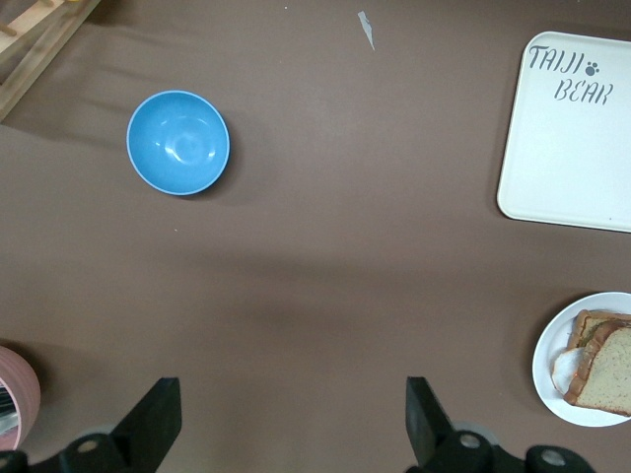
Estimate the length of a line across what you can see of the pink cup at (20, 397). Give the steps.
Real size ≈ 11.9 cm
Edges: (20, 357), (20, 443)
Size in the image = 443 − 357 = 86 px
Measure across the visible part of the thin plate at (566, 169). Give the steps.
Real size ≈ 26.6 cm
Edges: (562, 223), (584, 36)
Size in the image = √((584 − 562)² + (223 − 36)²) = 188 px
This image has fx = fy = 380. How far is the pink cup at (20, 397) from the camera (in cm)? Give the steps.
Distance = focal length × real size / size in the image = 380 × 11.9 / 86 = 52.6 cm
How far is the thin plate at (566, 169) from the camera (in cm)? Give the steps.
Distance = focal length × real size / size in the image = 380 × 26.6 / 188 = 53.8 cm
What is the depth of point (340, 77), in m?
0.540
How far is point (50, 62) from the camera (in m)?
0.528
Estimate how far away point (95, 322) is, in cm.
59.0
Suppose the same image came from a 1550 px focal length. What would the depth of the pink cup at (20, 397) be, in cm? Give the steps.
Distance = focal length × real size / size in the image = 1550 × 11.9 / 86 = 214.5 cm
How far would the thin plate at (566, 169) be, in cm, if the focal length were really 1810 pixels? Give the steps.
Distance = focal length × real size / size in the image = 1810 × 26.6 / 188 = 256.1 cm
